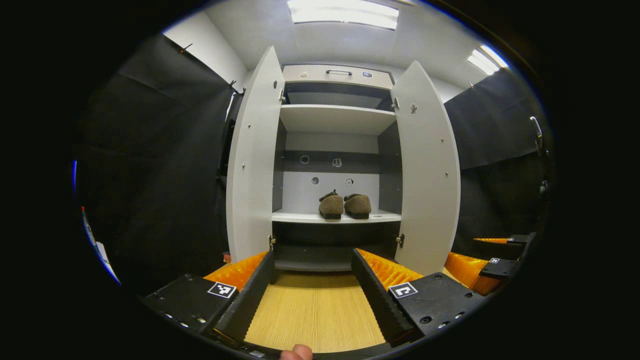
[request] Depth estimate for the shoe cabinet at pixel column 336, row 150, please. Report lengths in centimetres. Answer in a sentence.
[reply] The z-distance from the camera to the shoe cabinet at pixel column 336, row 150 is 80.1 centimetres.
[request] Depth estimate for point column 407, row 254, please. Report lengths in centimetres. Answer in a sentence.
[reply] The z-distance from the camera to point column 407, row 254 is 42.7 centimetres.
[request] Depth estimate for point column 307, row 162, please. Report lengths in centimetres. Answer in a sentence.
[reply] The z-distance from the camera to point column 307, row 162 is 80.4 centimetres.
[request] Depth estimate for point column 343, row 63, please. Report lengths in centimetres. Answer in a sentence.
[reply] The z-distance from the camera to point column 343, row 63 is 55.6 centimetres.
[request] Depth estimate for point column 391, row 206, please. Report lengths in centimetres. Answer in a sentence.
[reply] The z-distance from the camera to point column 391, row 206 is 63.7 centimetres.
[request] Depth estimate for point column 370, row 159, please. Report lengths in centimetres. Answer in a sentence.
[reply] The z-distance from the camera to point column 370, row 159 is 79.6 centimetres.
